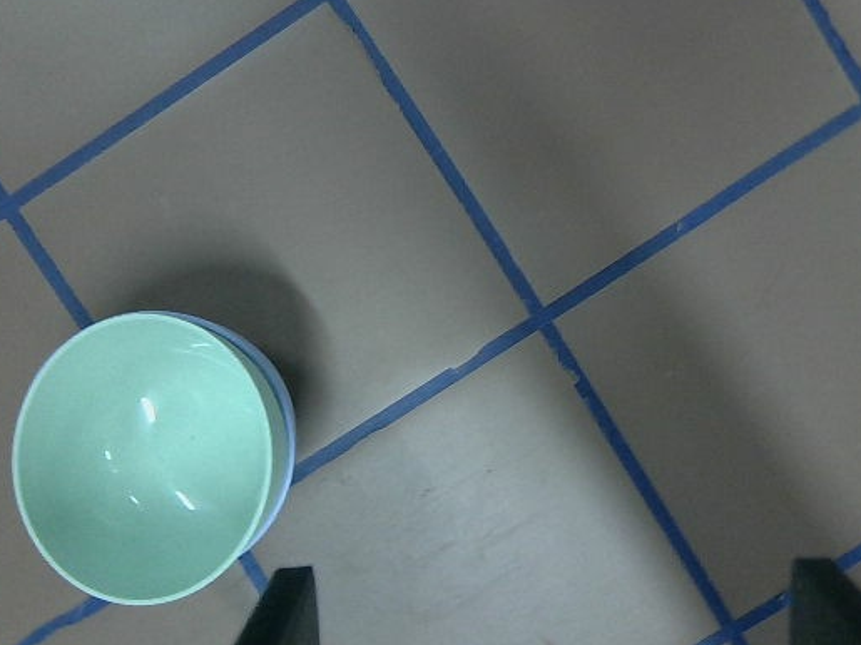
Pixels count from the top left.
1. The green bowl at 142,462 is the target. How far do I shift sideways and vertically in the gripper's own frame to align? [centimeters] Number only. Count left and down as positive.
(22.6, 7.6)
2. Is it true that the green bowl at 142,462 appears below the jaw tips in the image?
no
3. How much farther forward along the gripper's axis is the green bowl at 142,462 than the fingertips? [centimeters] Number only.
30.6
